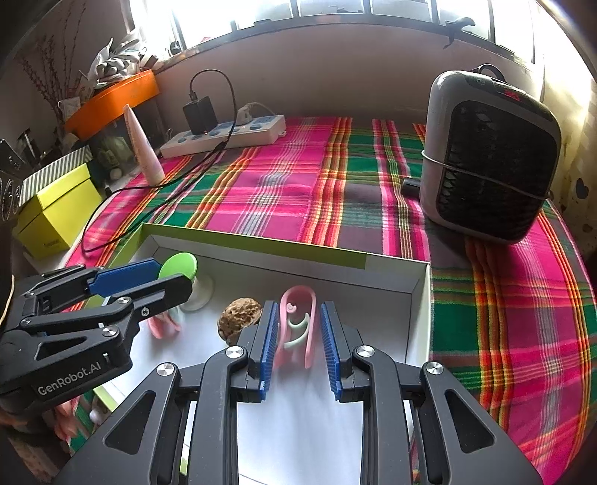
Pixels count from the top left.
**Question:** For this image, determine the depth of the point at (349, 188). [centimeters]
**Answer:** 21.8

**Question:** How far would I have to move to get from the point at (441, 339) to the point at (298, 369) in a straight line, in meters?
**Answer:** 0.092

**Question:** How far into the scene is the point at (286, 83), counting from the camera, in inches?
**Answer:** 14.9

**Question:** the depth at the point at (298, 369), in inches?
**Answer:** 4.8

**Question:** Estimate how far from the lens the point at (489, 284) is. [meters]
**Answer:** 0.130

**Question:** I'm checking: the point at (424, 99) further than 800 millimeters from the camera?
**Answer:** no

